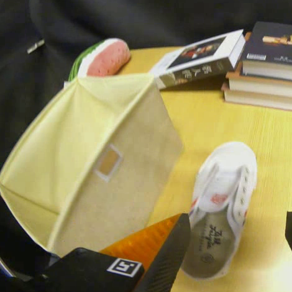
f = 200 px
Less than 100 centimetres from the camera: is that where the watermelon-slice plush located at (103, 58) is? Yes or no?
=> yes
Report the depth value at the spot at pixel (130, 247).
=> approximately 10.7 centimetres
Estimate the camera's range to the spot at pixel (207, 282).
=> approximately 23.5 centimetres
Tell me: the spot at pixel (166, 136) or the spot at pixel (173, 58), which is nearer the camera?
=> the spot at pixel (166, 136)
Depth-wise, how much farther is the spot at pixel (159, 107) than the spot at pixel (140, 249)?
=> approximately 17.8 centimetres
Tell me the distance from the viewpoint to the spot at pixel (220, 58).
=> approximately 34.1 centimetres
